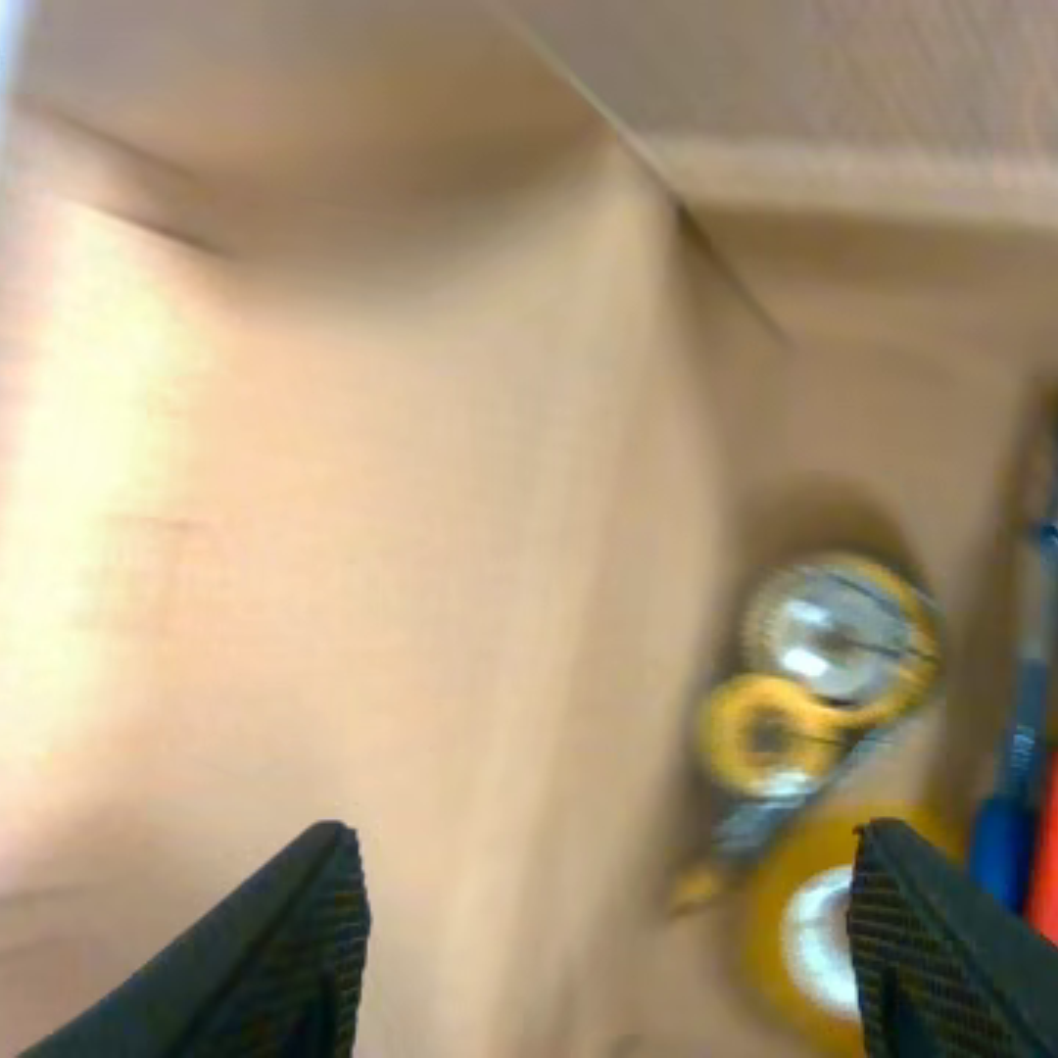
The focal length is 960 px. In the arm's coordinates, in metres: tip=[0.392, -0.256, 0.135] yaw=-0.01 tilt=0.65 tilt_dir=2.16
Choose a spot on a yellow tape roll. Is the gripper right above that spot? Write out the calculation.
Yellow tape roll: at (868, 662)
Spot straight below the gripper: (847, 713)
Error right in the image ~ 0.005 m
Error up in the image ~ 0.012 m
Image right, in the arm's axes = (cos(yaw), sin(yaw)) = (cos(-0.01), sin(-0.01)) = (1.000, -0.010)
Image up, in the arm's axes = (-sin(yaw), cos(yaw)) = (0.010, 1.000)
Move = error right * image right + error up * image up = 0.005 * (1.000, -0.010) + 0.012 * (0.010, 1.000) = (0.005, 0.012) m
Target = tip + move = (0.392, -0.256) + (0.005, 0.012) = (0.397, -0.244) m
Length of the move = sqrt(0.005**2 + 0.012**2) = 0.013 m
Lined up (within 0.02 m)? 0.013 < 0.02, so yes
